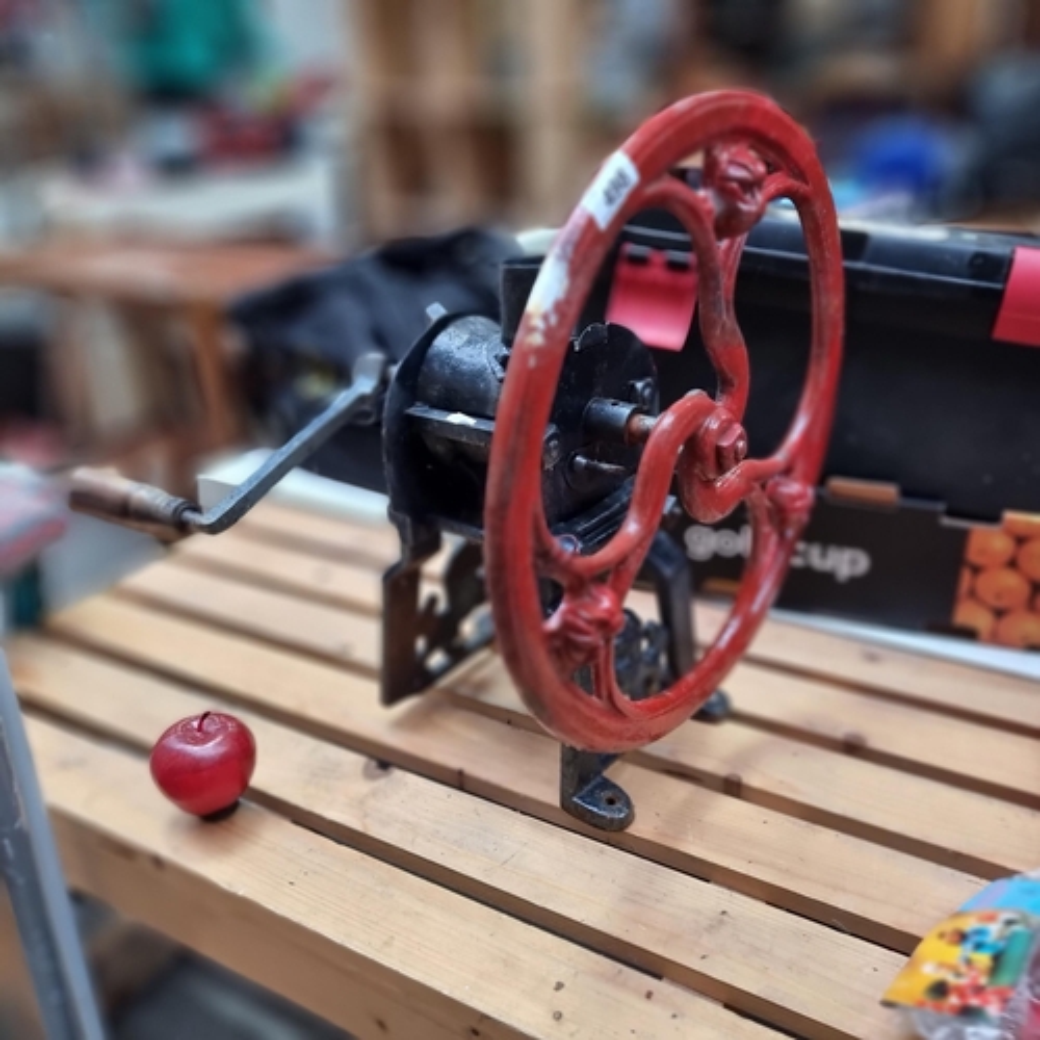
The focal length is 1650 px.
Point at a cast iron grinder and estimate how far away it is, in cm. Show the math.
Location: (585, 454)
Opposite edges: (398, 697), (791, 123)
Span in the image = √((791 − 398)² + (697 − 123)²) = 696 px
Actual span ≈ 47.0 cm
Distance = focal length × actual span / span in the image = 1650 × 47.0 / 696 = 111.4 cm
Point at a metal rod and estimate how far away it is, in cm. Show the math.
Location: (244, 496)
Opposite edges: (73, 508), (381, 392)
Span in the image = √((381 − 73)² + (508 − 392)²) = 329 px
Actual span ≈ 23.4 cm
Distance = focal length × actual span / span in the image = 1650 × 23.4 / 329 = 117.4 cm
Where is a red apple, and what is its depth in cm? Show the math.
Location: (204, 762)
Opposite edges: (163, 793), (248, 729)
Span in the image = √((248 − 163)² + (793 − 729)²) = 106 px
Actual span ≈ 7.7 cm
Distance = focal length × actual span / span in the image = 1650 × 7.7 / 106 = 119.9 cm
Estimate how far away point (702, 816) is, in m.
1.195
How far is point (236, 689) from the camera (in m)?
1.377
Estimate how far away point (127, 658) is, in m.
1.454
